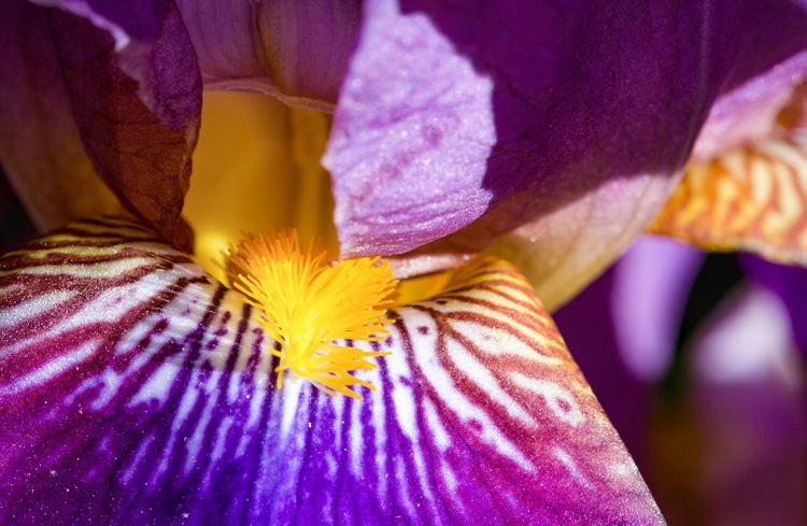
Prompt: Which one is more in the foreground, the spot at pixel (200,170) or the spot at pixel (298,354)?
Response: spot at pixel (298,354)

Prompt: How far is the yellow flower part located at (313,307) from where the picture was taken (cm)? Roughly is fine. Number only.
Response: 11

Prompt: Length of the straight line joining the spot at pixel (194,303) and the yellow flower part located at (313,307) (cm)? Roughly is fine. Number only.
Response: 1

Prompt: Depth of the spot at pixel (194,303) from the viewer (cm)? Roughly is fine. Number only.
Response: 11

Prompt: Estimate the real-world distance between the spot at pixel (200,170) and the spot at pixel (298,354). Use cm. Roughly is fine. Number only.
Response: 3

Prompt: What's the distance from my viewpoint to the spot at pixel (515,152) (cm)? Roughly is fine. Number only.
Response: 11

